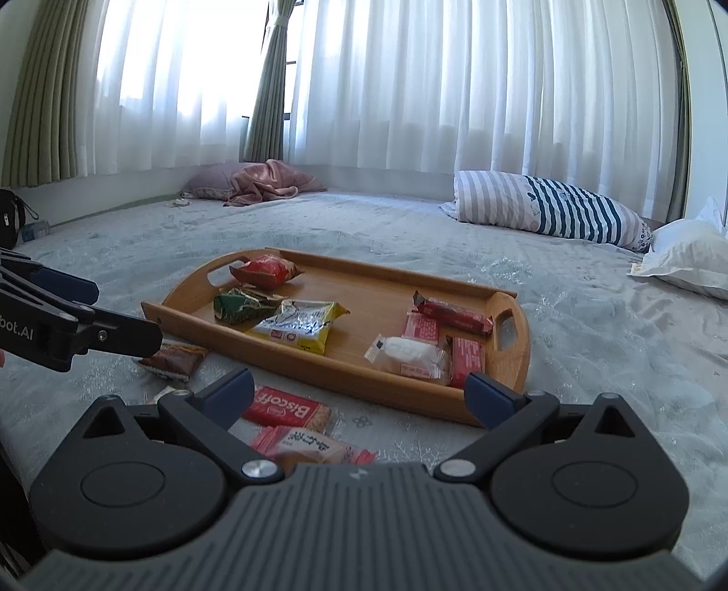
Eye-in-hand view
[request] If I'm looking through this camera, how far away is point <149, 281>, in m?
[reply] 0.41
[request] Tell me how far it is between point <453, 159> and point <474, 87>. Measure in m.
[reply] 0.41
[request] Between point <242, 450> and point <474, 87>, what's closest to the camera?
[reply] point <242, 450>
[request] Compute the depth of point <535, 52> in camera coordinates. Measure in m.
[reply] 1.23
[request] Depth reading at point <456, 150>, in m?
[reply] 1.58
[request] What's the camera's distance to point <453, 159>, in m?
[reply] 1.60
[request] how far away is point <535, 52> from point <242, 450>
Measure in m.
[reply] 1.92
[request] At what distance from the camera does point <583, 108> appear, in m?
[reply] 1.27
